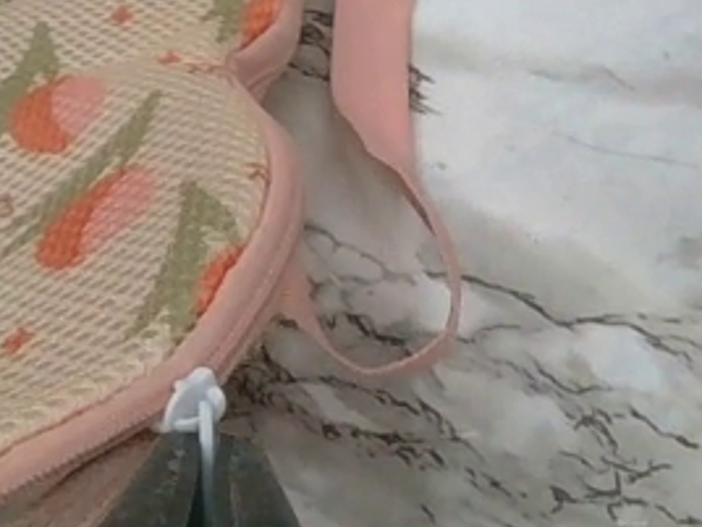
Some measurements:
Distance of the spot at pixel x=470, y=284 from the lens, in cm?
About 27.8 centimetres.
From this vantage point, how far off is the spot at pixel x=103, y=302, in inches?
About 6.6 inches.
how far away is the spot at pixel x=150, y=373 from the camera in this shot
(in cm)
About 15.1 centimetres.
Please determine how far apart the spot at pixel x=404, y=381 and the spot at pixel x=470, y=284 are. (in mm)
About 29 millimetres.
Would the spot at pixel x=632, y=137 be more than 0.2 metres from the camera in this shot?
Yes.
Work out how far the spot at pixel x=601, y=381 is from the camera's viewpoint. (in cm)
About 26.3 centimetres.
